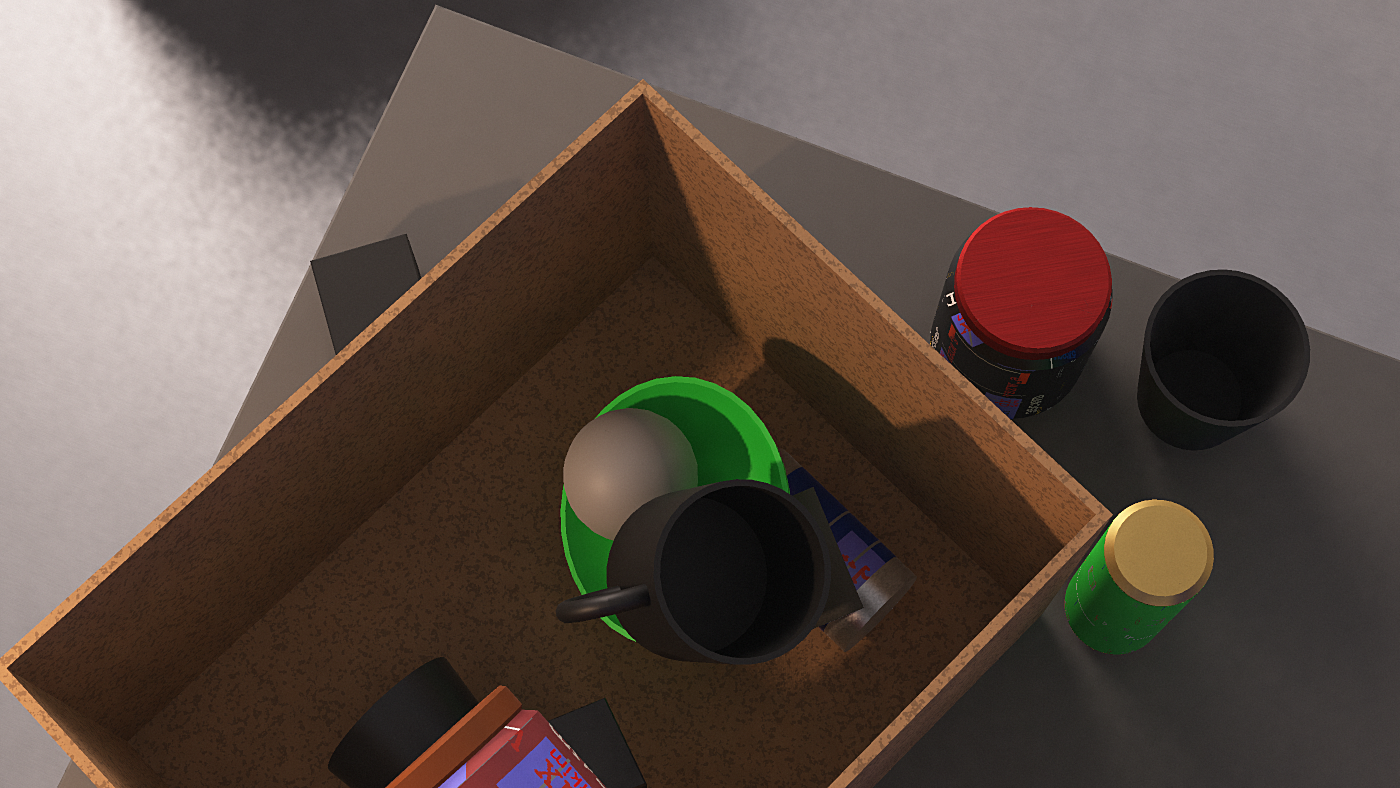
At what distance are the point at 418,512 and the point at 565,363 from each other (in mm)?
116

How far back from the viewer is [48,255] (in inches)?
88.95

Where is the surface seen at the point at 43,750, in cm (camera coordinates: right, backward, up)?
(-61.6, -211.3, -33.5)

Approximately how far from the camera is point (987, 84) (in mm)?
2313

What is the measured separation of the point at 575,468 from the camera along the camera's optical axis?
112.9cm

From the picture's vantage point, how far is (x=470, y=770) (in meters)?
0.978

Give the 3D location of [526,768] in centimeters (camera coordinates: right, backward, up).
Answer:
(-7.6, -98.4, -16.4)

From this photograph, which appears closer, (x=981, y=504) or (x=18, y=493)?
(x=981, y=504)

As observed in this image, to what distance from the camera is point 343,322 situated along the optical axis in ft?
3.957

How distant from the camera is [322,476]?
1118mm

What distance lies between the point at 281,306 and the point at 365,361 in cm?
122.8

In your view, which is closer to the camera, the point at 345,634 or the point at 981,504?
the point at 981,504

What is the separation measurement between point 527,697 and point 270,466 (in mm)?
223

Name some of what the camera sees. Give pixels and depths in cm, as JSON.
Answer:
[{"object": "ball", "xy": [625, 467], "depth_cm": 111.6}, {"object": "can", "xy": [1139, 576], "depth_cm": 108.3}]

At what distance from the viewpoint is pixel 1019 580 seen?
1179 mm

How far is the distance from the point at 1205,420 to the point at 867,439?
0.178 m

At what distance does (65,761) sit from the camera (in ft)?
6.921
